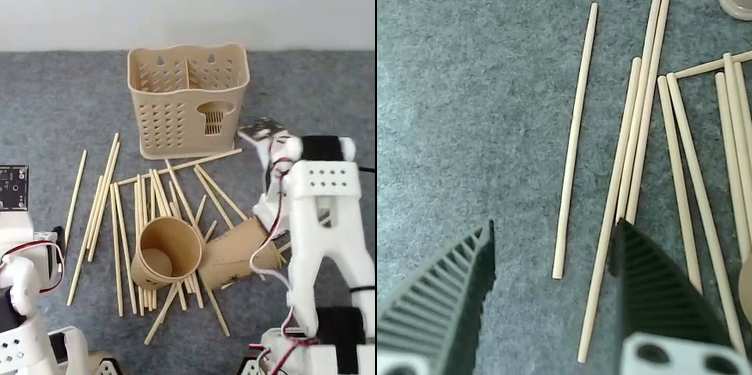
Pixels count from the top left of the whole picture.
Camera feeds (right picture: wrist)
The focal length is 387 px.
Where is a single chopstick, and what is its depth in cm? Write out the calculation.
Location: (575, 143)
Opposite edges: (556, 279), (592, 3)
Size in the image = sqrt((592 - 556)^2 + (279 - 3)^2) = 278 px
Physical size: about 19.3 cm
Distance = focal length * physical size / size in the image = 387 * 19.3 / 278 = 26.9 cm
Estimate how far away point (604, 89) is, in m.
0.264
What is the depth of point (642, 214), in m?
0.237
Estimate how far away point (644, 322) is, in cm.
8.8
